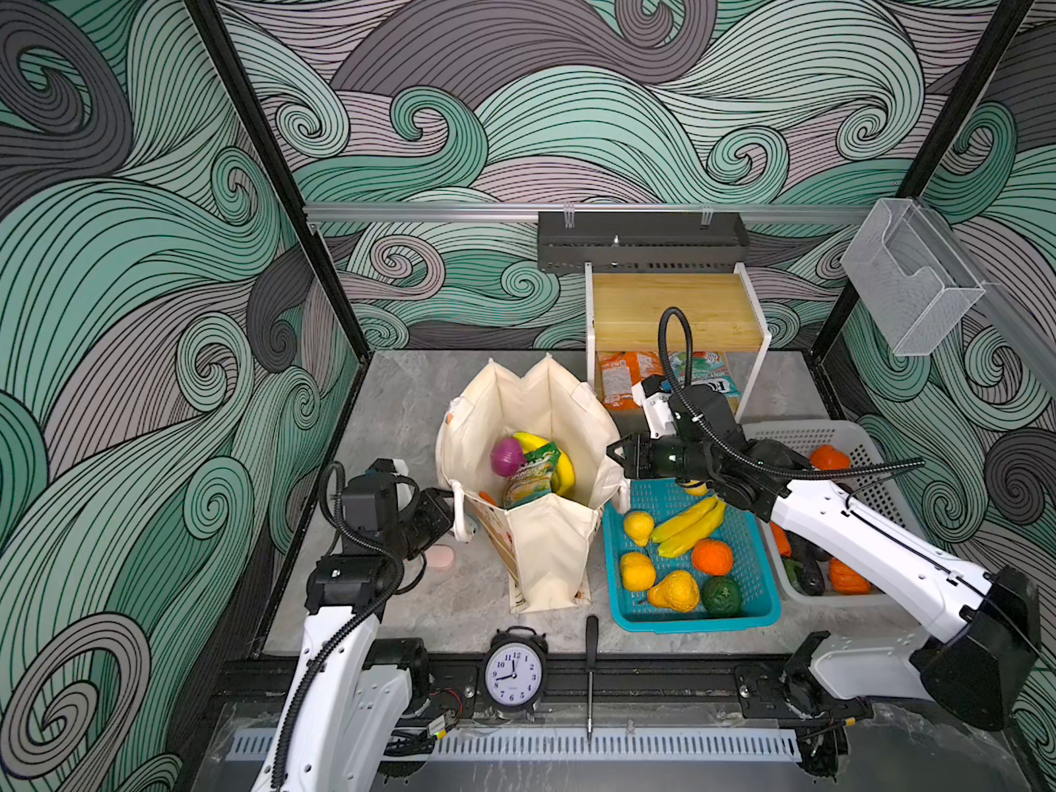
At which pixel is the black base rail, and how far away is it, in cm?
(437, 686), 75.1 cm
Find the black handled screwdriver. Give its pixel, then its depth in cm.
(591, 632), 79.9 cm
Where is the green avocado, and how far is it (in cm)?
(721, 596), 79.3 cm
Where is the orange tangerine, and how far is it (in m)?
(711, 556), 0.833 m
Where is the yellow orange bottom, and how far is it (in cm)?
(638, 571), 81.8 cm
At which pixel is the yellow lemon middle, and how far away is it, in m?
(640, 526), 0.884 m
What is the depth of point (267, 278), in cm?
89.4
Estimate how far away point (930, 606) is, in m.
0.42
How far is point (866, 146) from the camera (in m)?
0.88
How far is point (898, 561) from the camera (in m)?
0.44
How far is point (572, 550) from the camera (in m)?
0.73
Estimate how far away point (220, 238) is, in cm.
77.4
